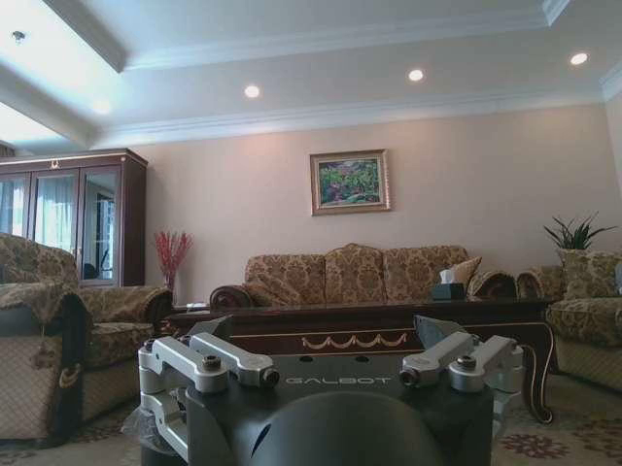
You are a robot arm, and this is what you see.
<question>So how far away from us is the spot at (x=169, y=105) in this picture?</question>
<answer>Approximately 391.3 centimeters.</answer>
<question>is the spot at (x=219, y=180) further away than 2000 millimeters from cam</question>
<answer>Yes</answer>
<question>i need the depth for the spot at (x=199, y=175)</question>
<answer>It's about 414.8 centimeters away.</answer>
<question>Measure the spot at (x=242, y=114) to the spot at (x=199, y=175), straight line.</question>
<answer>Approximately 81.4 centimeters.</answer>
